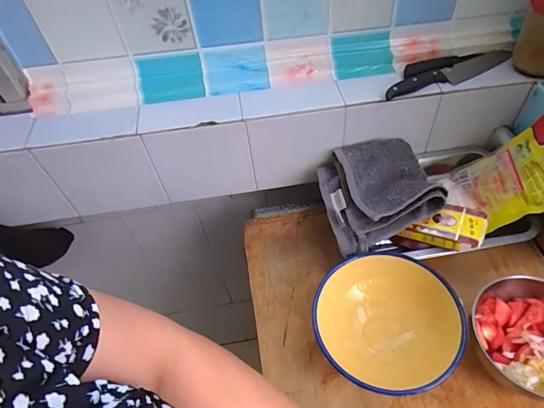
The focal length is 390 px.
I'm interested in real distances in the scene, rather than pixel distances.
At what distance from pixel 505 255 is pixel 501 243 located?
4.4 centimetres

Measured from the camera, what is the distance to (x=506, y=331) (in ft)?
1.469

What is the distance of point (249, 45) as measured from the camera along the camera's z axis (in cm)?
60.0

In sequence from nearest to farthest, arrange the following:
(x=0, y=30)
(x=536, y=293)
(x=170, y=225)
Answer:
(x=536, y=293)
(x=0, y=30)
(x=170, y=225)

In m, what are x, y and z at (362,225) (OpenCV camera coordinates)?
(0.129, 0.032, 0.536)

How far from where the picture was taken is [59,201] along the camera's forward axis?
0.644 m

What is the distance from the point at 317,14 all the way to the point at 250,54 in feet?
0.369

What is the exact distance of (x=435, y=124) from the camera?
608mm

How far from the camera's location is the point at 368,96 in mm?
577

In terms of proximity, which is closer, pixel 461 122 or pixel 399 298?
pixel 399 298

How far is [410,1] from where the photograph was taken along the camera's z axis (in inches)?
22.64

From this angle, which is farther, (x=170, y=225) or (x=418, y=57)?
(x=170, y=225)

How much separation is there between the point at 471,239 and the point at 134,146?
0.490 metres

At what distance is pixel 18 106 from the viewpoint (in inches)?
24.15

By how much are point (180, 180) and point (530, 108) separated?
0.570 meters

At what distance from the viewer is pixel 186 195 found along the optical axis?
2.181ft

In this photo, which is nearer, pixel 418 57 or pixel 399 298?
pixel 399 298

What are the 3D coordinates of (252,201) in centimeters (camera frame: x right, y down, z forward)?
(-3.9, -0.4, 81.9)

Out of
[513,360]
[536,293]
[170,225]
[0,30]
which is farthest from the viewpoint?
[170,225]

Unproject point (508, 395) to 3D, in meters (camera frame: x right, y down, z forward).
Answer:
(0.286, 0.232, 0.435)

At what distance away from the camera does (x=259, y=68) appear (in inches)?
23.63

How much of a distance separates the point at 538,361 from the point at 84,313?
47.0cm

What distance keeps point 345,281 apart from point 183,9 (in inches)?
16.74
